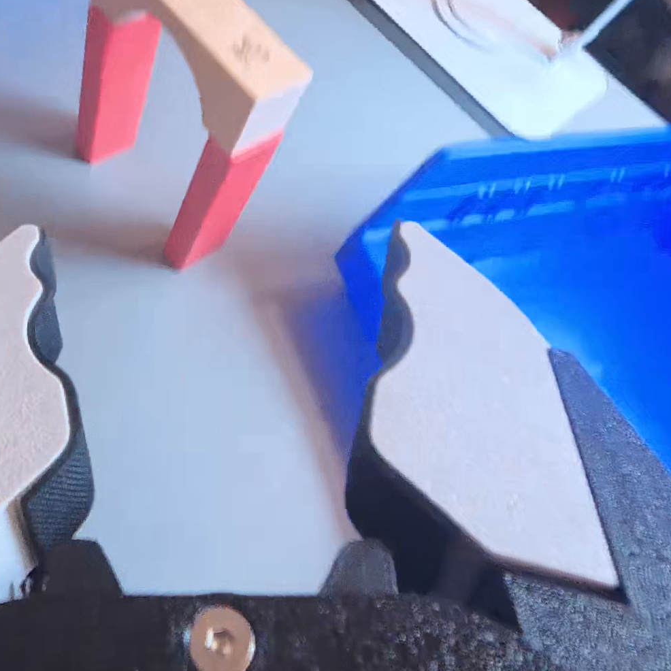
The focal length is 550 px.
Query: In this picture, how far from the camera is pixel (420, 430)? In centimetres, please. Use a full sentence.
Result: In camera coordinates, pixel (420, 430) has a depth of 8.1 cm.
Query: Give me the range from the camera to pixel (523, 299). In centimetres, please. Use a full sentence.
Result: Measured from the camera, pixel (523, 299) is 36.0 cm away.
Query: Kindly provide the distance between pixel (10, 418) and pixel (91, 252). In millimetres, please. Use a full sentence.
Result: Pixel (91, 252) lies at a distance from pixel (10, 418) of about 197 mm.
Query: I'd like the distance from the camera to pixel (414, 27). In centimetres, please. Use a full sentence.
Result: From where the picture was taken, pixel (414, 27) is about 42.9 cm away.
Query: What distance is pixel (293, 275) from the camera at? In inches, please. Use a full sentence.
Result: Measured from the camera, pixel (293, 275) is 11.6 in away.
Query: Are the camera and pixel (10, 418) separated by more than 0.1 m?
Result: No.
